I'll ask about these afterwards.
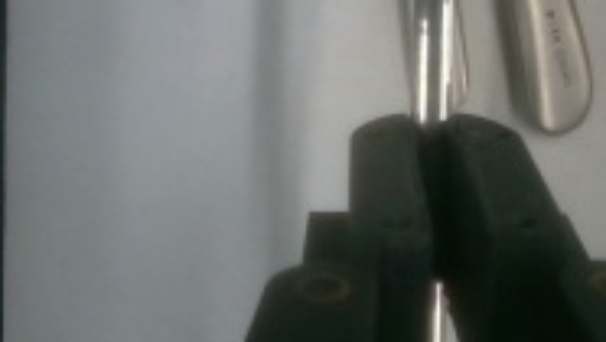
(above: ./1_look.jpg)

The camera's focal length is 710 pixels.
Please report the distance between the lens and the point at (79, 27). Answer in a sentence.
Measured from the camera, the point at (79, 27) is 15.5 centimeters away.
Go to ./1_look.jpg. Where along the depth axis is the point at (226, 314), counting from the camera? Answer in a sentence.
The distance between the camera and the point at (226, 314) comes out to 16.7 centimeters.
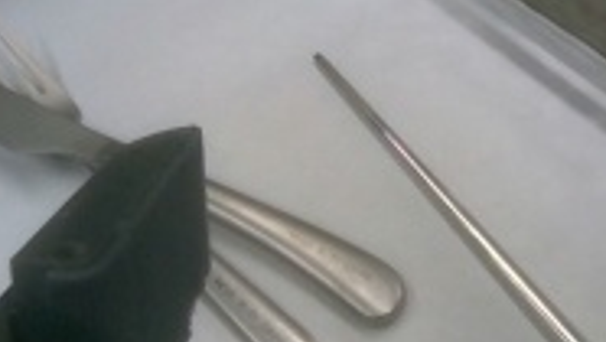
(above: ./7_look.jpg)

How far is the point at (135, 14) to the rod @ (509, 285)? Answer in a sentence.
The rod @ (509, 285) lies at a distance from the point at (135, 14) of about 19.7 centimeters.
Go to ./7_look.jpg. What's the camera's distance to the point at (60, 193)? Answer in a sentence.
In camera coordinates, the point at (60, 193) has a depth of 25.1 centimeters.
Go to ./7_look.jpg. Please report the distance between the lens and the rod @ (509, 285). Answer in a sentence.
The z-distance from the camera to the rod @ (509, 285) is 20.0 centimeters.
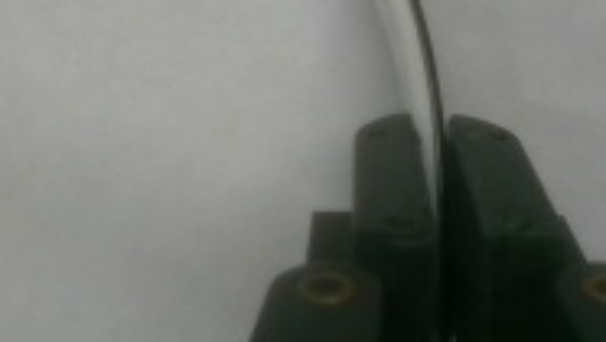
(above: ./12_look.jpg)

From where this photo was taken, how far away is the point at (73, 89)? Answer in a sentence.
The range from the camera to the point at (73, 89) is 12.3 centimeters.
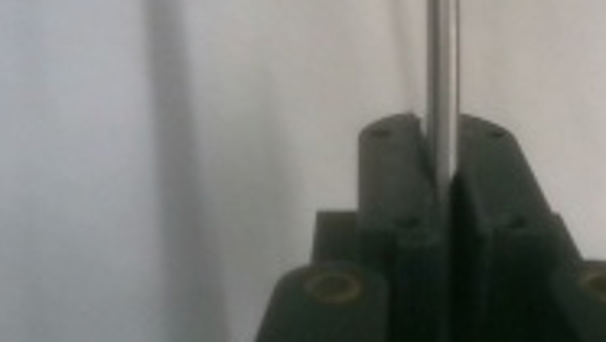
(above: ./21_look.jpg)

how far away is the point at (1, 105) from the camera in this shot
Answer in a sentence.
The point at (1, 105) is at a depth of 11.3 centimeters.
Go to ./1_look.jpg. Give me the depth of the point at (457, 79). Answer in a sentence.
The depth of the point at (457, 79) is 16.2 centimeters.
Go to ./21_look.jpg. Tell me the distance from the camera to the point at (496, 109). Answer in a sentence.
The distance from the camera to the point at (496, 109) is 15.4 centimeters.
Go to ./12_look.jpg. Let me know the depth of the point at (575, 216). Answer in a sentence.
Relative to the camera, the point at (575, 216) sits at a depth of 11.4 centimeters.
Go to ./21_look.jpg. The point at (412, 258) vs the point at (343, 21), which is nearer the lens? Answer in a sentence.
When the point at (412, 258) and the point at (343, 21) are compared by distance to the camera, the closer is the point at (412, 258).
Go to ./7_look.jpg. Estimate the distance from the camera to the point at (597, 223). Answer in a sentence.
From where the picture was taken, the point at (597, 223) is about 20.6 centimeters away.
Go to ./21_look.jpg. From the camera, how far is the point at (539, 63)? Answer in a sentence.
The picture puts the point at (539, 63) at a depth of 16.2 centimeters.
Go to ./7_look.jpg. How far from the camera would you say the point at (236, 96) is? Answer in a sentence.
The distance between the lens and the point at (236, 96) is 26.6 centimeters.
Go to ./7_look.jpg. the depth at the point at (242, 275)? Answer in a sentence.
The point at (242, 275) lies at roughly 21.8 centimeters from the camera.
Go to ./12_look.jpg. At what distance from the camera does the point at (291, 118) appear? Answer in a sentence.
The picture puts the point at (291, 118) at a depth of 11.9 centimeters.
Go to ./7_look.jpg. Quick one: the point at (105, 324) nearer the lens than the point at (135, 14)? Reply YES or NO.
YES
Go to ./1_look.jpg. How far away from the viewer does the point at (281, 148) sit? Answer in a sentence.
The distance between the camera and the point at (281, 148) comes out to 16.2 centimeters.
